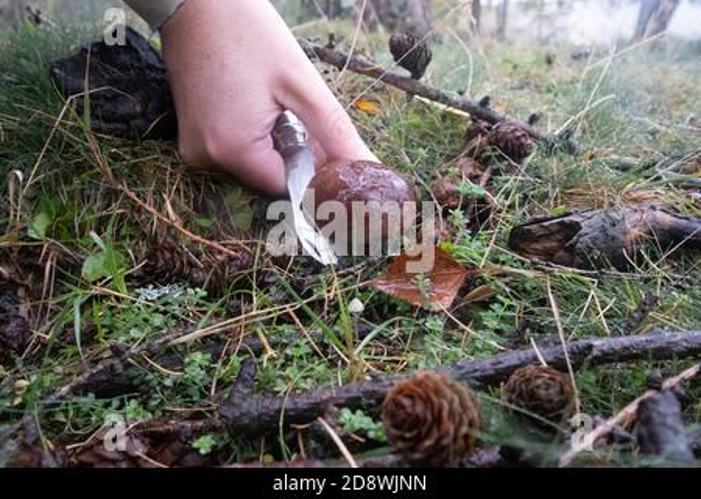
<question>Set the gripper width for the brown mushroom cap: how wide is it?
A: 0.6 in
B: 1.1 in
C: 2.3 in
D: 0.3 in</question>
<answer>C</answer>
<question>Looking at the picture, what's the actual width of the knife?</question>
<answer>0.6 in.</answer>
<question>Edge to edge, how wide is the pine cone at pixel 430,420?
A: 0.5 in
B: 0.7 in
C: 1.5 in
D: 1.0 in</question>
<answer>C</answer>
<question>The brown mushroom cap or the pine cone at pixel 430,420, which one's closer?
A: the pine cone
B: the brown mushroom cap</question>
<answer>A</answer>
